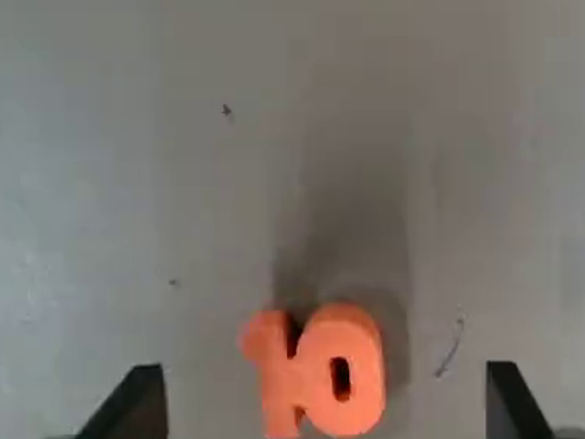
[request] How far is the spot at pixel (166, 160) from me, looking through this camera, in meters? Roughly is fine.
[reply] 0.18 m
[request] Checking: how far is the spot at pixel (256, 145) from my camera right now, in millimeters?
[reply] 176 mm
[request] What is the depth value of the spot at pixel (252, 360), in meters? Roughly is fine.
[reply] 0.18 m
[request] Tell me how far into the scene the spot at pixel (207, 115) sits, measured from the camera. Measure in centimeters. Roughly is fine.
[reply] 18 cm
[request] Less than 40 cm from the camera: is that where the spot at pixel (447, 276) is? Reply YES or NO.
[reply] YES
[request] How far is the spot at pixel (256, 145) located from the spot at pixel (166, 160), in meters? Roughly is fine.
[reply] 0.03 m
